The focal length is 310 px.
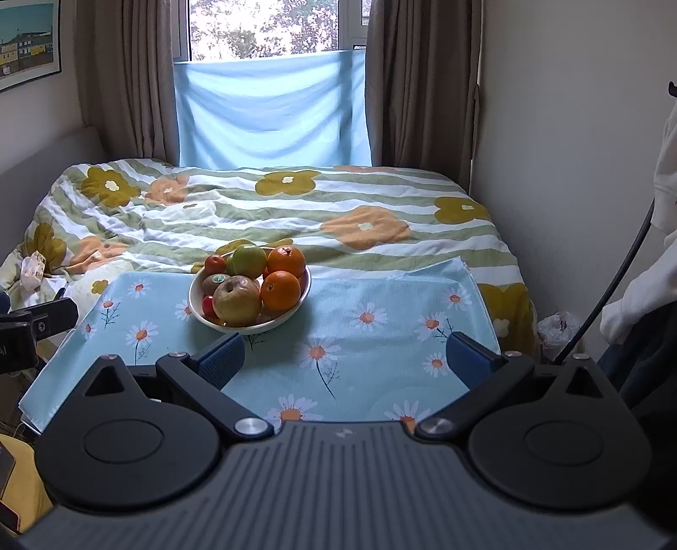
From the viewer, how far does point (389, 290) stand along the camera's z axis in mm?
515

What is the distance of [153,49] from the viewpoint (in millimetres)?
1154

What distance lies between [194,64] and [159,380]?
1880mm

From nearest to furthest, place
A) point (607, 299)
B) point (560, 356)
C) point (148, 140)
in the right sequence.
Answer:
1. point (607, 299)
2. point (560, 356)
3. point (148, 140)

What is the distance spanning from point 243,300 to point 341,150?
1.471 m

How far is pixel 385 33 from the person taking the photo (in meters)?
1.205

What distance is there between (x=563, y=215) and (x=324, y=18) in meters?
1.477

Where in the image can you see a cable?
(610,292)

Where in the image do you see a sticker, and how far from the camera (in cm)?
[218, 279], 47.2 cm

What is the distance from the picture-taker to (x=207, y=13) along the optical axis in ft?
4.040

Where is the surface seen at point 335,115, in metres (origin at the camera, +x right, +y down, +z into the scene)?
(-0.036, -0.790, 1.598)

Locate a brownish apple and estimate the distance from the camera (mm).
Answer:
(235, 301), 405 mm

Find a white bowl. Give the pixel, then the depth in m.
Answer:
(198, 314), 0.417 m

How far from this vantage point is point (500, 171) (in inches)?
46.78

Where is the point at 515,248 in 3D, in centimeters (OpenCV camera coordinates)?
(67.7, -4.6, 110.3)

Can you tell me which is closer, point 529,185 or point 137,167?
point 529,185

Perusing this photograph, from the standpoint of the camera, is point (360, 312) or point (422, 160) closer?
point (360, 312)

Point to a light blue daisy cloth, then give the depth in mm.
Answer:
(371, 321), 461 mm

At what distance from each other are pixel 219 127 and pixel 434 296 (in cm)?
161.9

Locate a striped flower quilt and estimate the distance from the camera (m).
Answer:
(296,212), 1.113 m

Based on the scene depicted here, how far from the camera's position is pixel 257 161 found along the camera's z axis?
1.705 metres

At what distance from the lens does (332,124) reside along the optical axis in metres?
1.628

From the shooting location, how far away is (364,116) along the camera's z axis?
1609 millimetres
